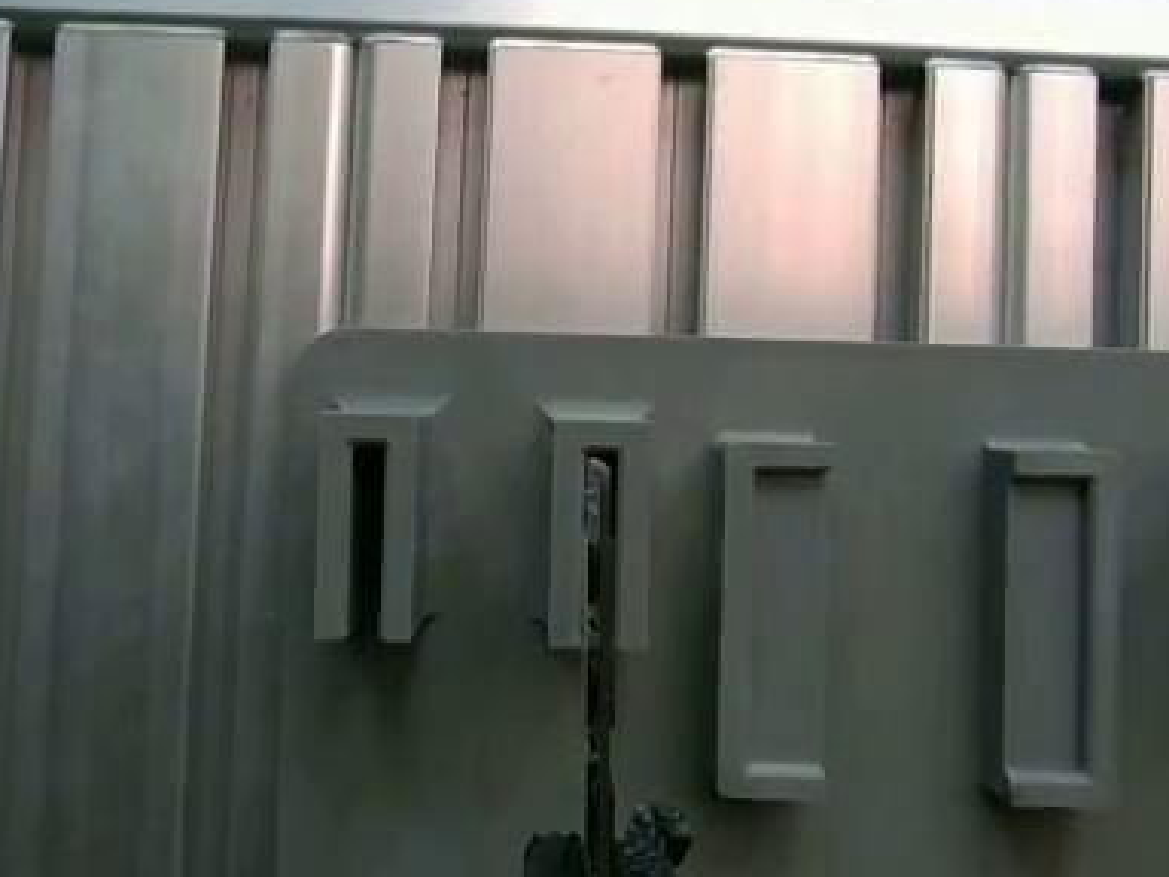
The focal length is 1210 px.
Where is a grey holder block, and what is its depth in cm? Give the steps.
Position in the image: (1051, 610)
Edges: (1049, 808), (1054, 443)
Size in pixels = sqrt((1054 - 1049)**2 + (808 - 443)**2) = 365 px
True size ~ 5.9 cm
Distance from the camera = focal length * true size / size in pixels = 1210 * 5.9 / 365 = 19.6 cm
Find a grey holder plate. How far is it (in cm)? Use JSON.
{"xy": [957, 732], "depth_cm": 20.7}
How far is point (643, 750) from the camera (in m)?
0.207
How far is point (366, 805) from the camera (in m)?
0.208
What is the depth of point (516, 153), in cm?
21.8
